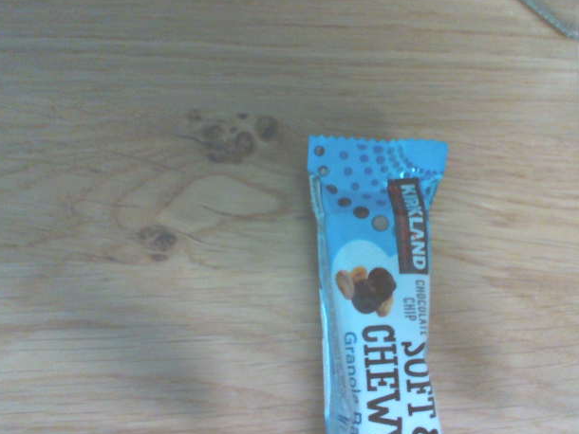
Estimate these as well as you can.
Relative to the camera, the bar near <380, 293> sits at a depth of 15.7 cm.
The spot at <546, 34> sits 19.8 cm from the camera.
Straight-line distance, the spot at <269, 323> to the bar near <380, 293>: 3.6 cm.
